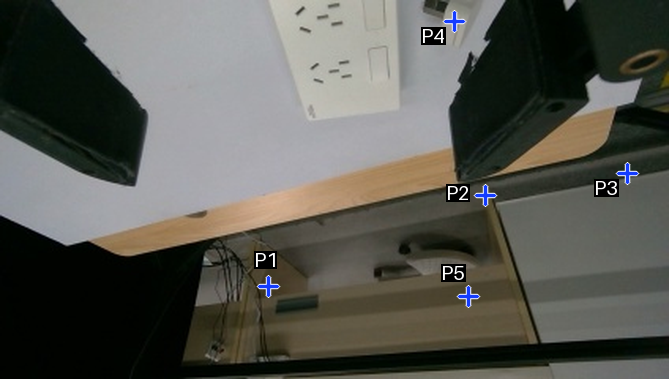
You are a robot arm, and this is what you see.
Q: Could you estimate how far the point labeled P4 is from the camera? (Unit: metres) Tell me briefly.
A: 0.23m, roughly.
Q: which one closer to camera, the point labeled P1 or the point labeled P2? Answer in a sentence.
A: The closer one is the point labeled P2.
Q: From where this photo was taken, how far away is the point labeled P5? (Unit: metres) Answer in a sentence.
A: It's about 1.27m away.
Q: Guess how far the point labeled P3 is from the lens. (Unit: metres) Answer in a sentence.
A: That's 1.26m.
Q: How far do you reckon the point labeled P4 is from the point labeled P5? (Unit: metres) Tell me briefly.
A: About 1.24m, straight-line.
